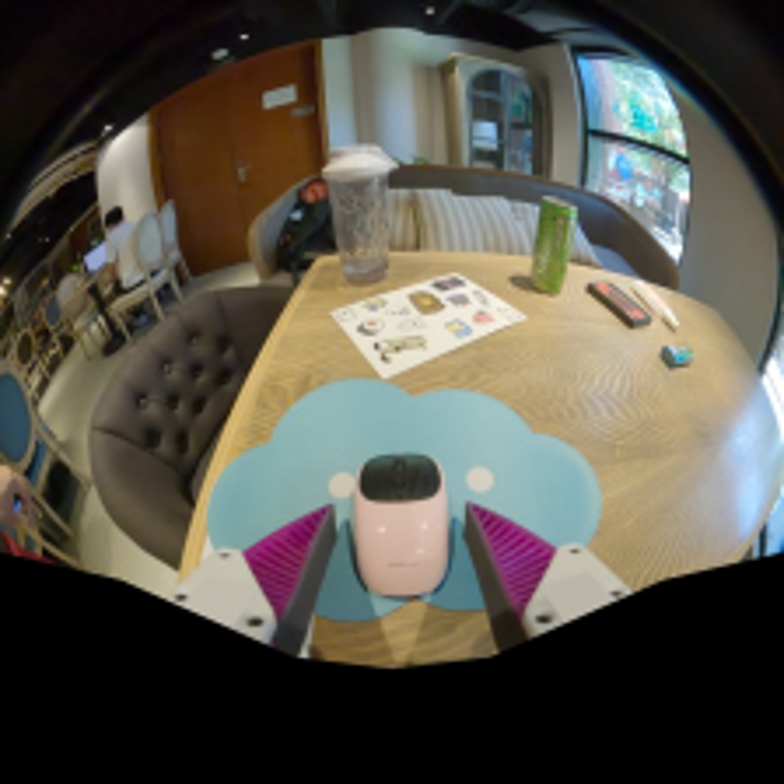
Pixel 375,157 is 7.8 inches above the table.
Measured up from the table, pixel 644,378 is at 0.0 inches.
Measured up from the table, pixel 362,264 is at 1.5 inches.
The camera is 8.4 inches above the table.
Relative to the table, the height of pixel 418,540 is 1.9 inches.
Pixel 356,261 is 1.7 inches above the table.
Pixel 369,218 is 4.2 inches above the table.
